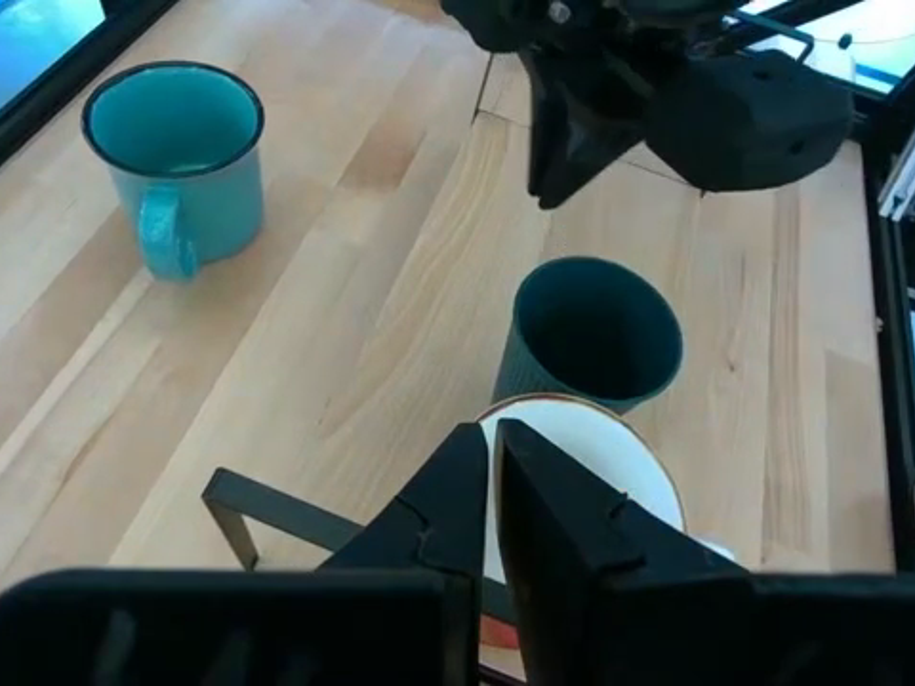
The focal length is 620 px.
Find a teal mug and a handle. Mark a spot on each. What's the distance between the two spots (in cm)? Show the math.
Teal mug: pixel (174, 115), depth: about 45.2 cm
Handle: pixel (170, 256), depth: about 39.2 cm
Gap in the image plane: about 11.5 cm
Depth gap = 45.2 - 39.2 = 6.0 cm
Distance = sqrt(gap in the image plane^2 + depth gap^2) = sqrt(11.5^2 + 6.0^2) = 13.0 cm
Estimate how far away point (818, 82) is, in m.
0.223
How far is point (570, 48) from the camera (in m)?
0.259
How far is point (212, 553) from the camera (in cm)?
35.8
